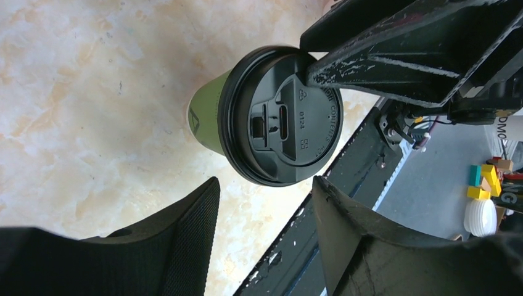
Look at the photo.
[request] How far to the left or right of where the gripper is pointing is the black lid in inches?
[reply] Right: 0.3 inches
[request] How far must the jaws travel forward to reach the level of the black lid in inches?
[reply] 1.4 inches
